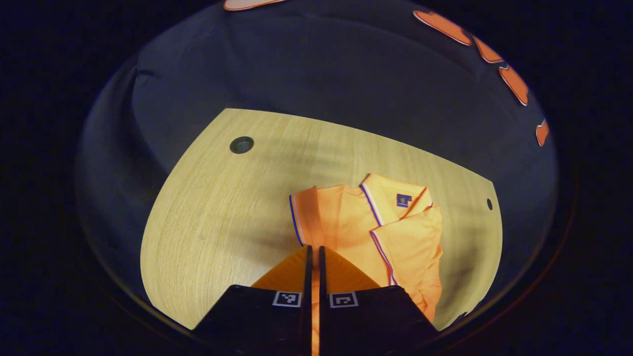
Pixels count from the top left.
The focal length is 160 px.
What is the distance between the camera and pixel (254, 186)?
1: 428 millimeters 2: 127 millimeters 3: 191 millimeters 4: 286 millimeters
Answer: 4
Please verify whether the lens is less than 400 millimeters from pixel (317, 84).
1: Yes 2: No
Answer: 1
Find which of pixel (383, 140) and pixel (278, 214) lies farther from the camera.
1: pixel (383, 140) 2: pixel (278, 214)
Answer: 1
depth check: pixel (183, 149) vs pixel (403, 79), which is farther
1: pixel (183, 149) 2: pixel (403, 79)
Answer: 1
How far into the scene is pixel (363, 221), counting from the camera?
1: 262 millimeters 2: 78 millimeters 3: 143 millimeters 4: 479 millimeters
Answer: 1
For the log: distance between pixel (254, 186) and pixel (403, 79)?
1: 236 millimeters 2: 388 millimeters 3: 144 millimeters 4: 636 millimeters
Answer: 2
